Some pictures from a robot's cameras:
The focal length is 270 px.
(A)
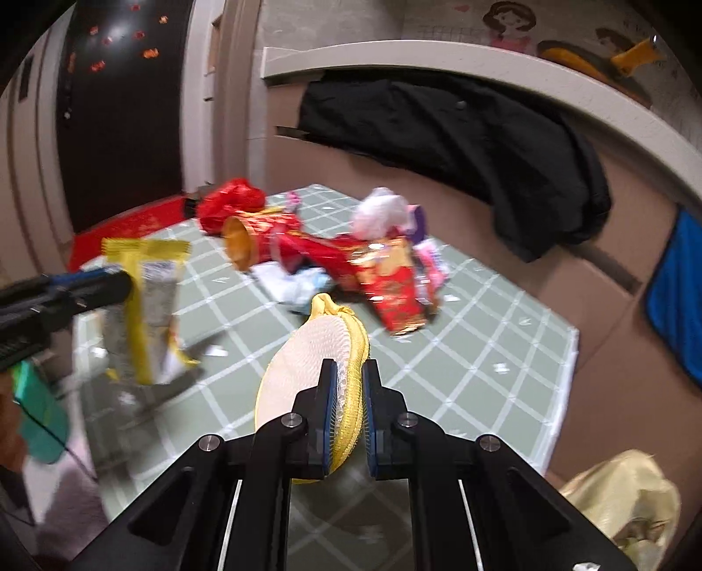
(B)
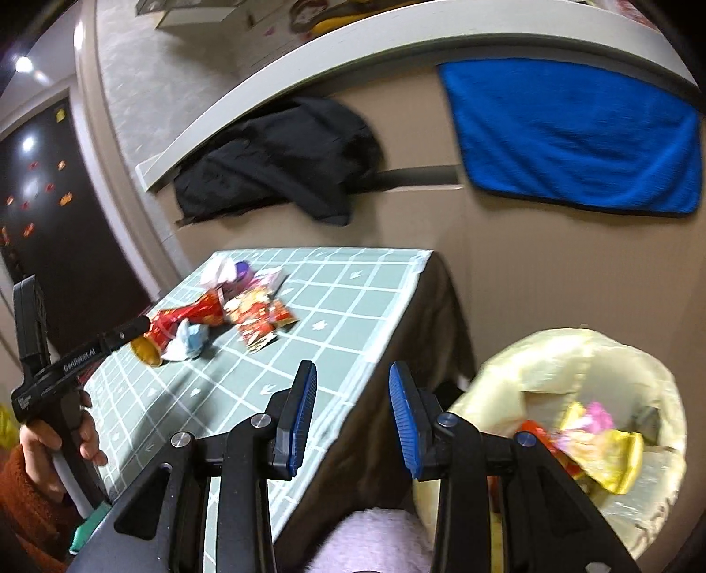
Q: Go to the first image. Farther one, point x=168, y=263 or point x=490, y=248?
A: Point x=490, y=248.
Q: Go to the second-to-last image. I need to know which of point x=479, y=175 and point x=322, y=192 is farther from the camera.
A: Point x=322, y=192.
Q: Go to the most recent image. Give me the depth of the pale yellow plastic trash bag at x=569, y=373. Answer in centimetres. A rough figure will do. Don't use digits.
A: Seventeen centimetres.
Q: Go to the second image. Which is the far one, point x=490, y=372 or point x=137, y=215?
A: Point x=137, y=215.
